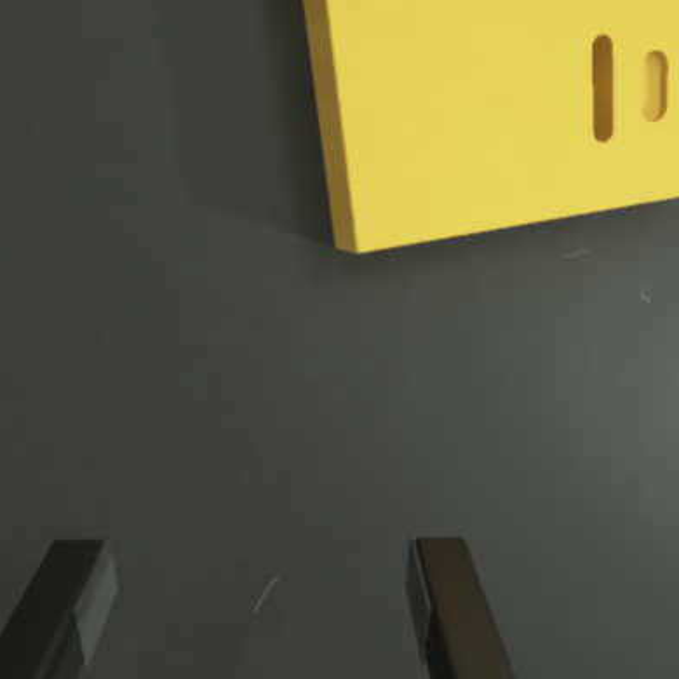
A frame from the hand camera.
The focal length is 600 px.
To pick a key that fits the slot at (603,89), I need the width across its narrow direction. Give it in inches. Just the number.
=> 0.3
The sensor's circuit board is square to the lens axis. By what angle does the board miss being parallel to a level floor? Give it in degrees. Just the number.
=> 21
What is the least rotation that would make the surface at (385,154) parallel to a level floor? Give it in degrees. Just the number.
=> 0
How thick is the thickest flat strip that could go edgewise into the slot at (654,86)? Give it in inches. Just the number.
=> 0.4
